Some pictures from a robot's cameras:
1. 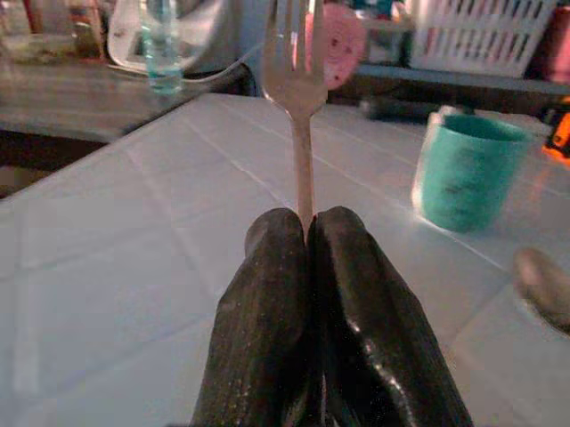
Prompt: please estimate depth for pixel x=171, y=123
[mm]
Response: 563

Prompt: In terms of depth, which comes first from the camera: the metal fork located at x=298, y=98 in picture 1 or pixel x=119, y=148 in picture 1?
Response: metal fork located at x=298, y=98 in picture 1

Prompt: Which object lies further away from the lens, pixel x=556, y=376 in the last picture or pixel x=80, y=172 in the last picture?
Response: pixel x=80, y=172 in the last picture

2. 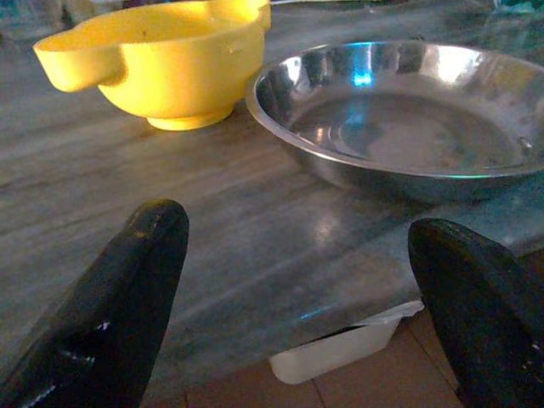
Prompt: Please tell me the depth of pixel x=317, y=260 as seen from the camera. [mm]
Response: 124

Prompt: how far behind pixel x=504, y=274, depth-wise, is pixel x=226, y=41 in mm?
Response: 103

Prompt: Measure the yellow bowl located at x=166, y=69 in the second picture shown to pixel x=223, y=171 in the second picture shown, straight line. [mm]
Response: 55

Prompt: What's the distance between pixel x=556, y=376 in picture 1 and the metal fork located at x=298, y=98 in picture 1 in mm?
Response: 202

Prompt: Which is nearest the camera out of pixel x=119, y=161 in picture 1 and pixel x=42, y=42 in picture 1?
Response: pixel x=119, y=161 in picture 1

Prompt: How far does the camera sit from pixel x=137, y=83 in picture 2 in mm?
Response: 167

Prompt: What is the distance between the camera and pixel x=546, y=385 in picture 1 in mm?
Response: 188

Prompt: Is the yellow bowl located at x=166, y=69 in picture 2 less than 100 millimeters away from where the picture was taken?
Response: no

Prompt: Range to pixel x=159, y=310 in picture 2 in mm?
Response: 80

